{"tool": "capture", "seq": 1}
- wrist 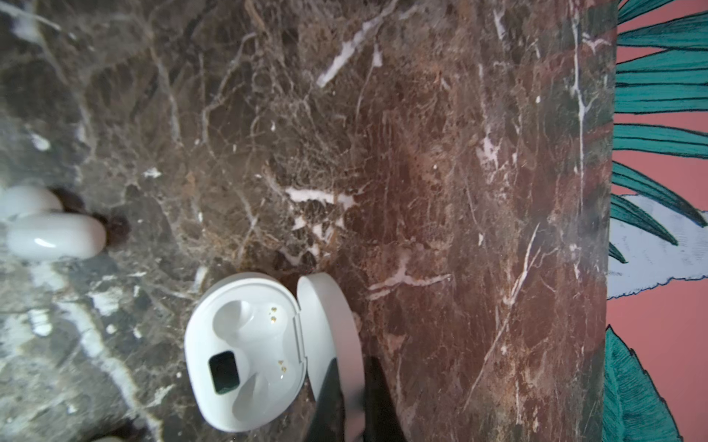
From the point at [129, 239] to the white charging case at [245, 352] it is six centimetres.
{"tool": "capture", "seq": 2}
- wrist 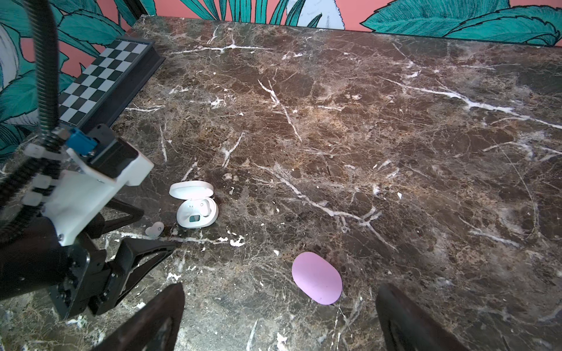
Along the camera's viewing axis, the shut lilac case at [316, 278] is twenty-two centimetres out.
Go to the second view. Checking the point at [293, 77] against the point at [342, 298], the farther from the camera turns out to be the point at [293, 77].
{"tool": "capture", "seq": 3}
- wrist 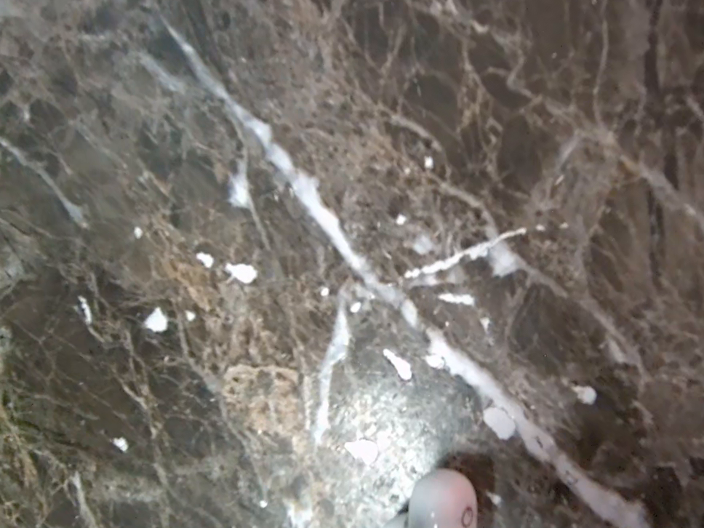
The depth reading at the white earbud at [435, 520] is ten centimetres.
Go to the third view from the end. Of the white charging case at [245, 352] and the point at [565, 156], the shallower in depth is the white charging case at [245, 352].
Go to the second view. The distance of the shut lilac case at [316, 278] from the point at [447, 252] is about sixteen centimetres.
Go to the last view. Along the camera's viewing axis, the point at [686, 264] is nine centimetres out.
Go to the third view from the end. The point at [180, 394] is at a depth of eleven centimetres.
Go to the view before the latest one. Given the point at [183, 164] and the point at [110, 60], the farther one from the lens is the point at [110, 60].
